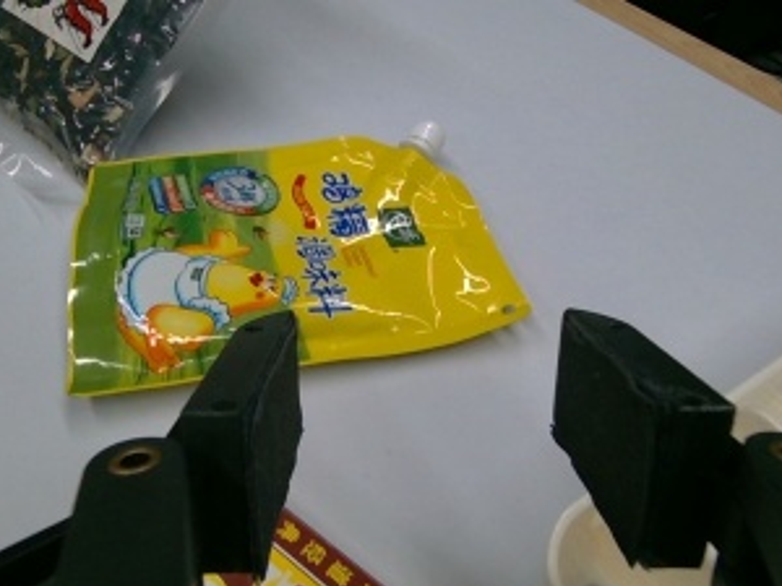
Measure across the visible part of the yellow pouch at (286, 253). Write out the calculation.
Physical span ≈ 20.2 cm
Endpoints: (70, 282), (486, 227)
Span in the image = sqrt((486 - 70)^2 + (282 - 227)^2) = 420 px
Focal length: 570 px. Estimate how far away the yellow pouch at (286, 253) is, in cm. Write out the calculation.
Distance = focal length * physical span / span in the image = 570 * 20.2 / 420 = 27.4 cm
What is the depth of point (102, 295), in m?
0.25
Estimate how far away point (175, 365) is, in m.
0.24
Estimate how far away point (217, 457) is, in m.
0.07
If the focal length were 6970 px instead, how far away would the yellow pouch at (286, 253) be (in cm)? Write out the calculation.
Distance = focal length * physical span / span in the image = 6970 * 20.2 / 420 = 335.2 cm
